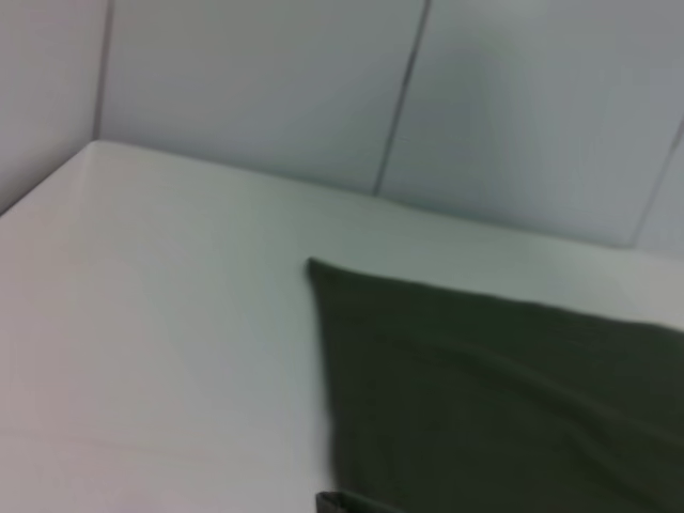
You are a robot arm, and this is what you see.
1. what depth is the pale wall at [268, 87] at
860 mm
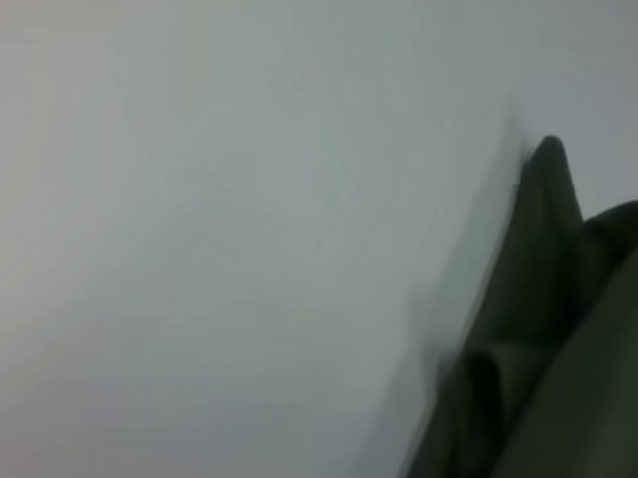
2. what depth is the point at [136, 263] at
176 mm
